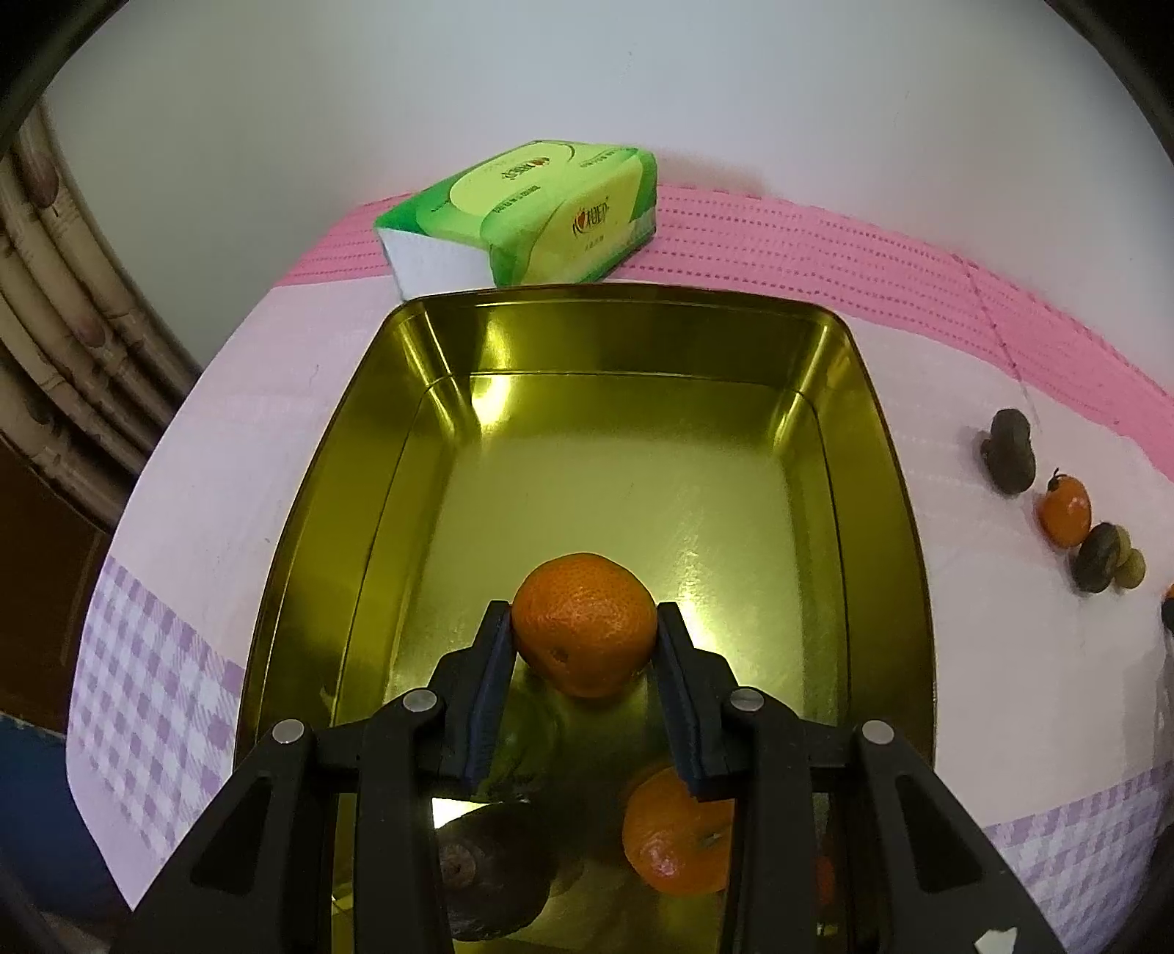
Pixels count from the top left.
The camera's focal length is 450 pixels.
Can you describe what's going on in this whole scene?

A black two-fingered gripper is holding an orange citrus fruit above a shiny gold-coloured tray that already has a dark round fruit and another orange fruit in it. The tray sits on a table covered with a pink, white and purple-checked cloth, with a green and yellow packet behind it. A few small dark, orange and olive-coloured items lie on the cloth to the right, and bamboo-like poles stand at the left.

Tell me the width of the mandarin at <584, 624> in the real world.

About 3.7 cm

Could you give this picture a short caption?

A black gripper holds an orange citrus fruit over a shiny gold-coloured tray.

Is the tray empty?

No, there's fruit in it.

